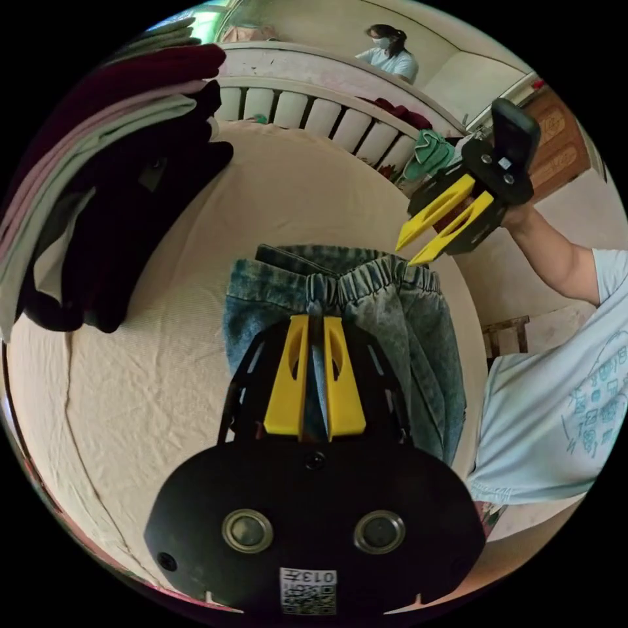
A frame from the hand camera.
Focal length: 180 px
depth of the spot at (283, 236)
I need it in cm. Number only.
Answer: 26.5
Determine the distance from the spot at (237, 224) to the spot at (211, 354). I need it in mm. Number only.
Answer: 193
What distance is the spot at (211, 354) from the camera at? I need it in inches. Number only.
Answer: 7.9
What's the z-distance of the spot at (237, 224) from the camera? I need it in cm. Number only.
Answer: 24.5
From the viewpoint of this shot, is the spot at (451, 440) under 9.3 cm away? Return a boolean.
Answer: false
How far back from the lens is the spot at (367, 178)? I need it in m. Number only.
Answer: 0.375
